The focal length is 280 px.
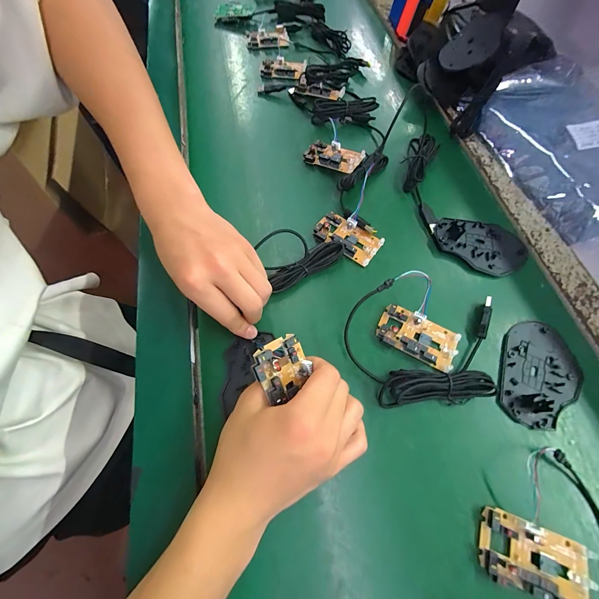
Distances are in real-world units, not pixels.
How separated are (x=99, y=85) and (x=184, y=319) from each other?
0.717 ft

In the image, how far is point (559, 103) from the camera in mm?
385

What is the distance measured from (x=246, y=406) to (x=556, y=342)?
325mm

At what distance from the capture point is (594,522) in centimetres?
22.8

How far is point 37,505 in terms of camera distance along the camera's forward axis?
30.1cm

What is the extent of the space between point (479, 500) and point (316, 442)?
164 millimetres

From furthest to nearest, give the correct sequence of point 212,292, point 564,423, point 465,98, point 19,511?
point 465,98 > point 19,511 > point 564,423 > point 212,292

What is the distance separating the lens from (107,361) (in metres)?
0.34

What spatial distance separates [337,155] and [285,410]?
1.144ft

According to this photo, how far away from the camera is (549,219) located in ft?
1.18

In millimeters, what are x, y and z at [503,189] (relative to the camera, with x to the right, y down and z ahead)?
(283, -153, 382)

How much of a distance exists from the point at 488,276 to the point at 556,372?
0.381 ft

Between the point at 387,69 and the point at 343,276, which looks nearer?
the point at 343,276

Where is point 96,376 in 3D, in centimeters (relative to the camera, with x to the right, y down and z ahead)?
(-25.1, 9.5, 34.1)

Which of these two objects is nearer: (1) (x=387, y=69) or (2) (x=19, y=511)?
(2) (x=19, y=511)

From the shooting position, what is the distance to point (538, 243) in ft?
1.14

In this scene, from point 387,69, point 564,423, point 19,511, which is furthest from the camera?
point 387,69

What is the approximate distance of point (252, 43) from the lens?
0.53 m

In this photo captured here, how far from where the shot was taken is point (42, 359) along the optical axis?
12.31 inches

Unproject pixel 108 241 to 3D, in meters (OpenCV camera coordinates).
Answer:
(-0.560, -0.169, 0.807)

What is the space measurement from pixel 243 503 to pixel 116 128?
12.43 inches

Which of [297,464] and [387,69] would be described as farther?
[387,69]

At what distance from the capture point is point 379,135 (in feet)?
1.37
